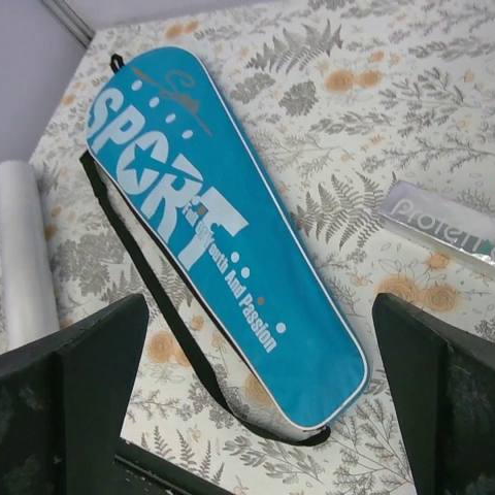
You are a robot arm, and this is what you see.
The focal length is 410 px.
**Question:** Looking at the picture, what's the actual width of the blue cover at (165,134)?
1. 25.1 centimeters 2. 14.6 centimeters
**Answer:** 2. 14.6 centimeters

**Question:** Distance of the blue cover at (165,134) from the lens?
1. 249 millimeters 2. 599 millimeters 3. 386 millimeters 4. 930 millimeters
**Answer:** 2. 599 millimeters

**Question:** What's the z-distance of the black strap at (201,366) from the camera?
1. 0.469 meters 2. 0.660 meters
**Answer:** 1. 0.469 meters

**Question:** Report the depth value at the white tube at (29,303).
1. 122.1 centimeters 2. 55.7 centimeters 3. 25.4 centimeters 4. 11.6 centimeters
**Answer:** 2. 55.7 centimeters

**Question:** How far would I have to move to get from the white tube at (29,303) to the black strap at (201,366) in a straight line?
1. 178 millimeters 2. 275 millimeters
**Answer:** 2. 275 millimeters

